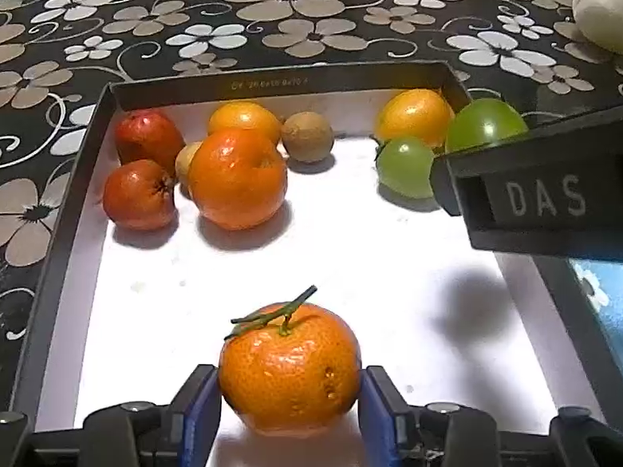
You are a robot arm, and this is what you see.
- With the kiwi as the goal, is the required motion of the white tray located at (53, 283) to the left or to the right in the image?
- right
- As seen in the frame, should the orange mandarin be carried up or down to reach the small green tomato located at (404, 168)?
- up
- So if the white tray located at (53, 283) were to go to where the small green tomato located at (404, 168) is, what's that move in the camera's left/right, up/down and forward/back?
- 0.132 m to the right, 0.047 m up, 0.065 m forward
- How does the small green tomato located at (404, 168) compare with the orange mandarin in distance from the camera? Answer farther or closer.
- farther
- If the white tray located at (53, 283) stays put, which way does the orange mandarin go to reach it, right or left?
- left
